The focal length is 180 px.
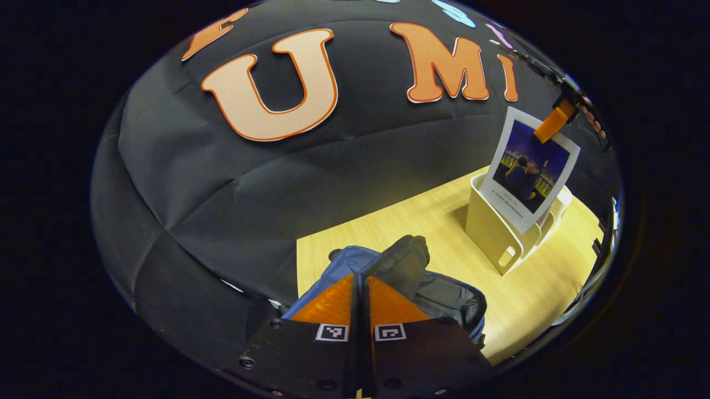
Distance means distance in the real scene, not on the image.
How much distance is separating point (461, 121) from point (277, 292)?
102.8 centimetres

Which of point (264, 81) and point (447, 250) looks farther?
point (447, 250)

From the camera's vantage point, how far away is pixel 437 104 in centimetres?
39.2

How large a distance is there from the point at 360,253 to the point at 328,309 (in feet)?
1.142

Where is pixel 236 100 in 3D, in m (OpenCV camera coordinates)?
(-0.277, -0.276, 0.278)

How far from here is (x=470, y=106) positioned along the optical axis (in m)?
0.407

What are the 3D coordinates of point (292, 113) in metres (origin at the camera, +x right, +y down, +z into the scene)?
(-0.144, -0.239, 0.348)

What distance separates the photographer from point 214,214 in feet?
1.295

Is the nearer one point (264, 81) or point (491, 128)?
point (264, 81)

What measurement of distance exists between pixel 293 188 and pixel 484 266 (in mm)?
621

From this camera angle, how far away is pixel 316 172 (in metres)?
0.482

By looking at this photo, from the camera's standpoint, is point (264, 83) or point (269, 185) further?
point (269, 185)

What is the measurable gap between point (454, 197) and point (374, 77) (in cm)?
53.9

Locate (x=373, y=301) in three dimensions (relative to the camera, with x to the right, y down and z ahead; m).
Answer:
(0.013, 0.070, 0.097)

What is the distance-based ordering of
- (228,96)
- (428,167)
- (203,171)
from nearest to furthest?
(228,96), (203,171), (428,167)

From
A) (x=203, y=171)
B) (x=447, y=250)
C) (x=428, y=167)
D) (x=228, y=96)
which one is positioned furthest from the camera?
(x=428, y=167)

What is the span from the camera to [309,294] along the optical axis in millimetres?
346

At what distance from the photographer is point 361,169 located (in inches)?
20.13

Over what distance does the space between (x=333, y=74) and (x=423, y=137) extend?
330mm

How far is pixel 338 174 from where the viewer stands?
506 millimetres

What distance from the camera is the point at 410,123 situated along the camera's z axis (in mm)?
428

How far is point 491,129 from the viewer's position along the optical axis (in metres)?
0.496

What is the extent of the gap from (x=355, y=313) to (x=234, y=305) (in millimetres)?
587
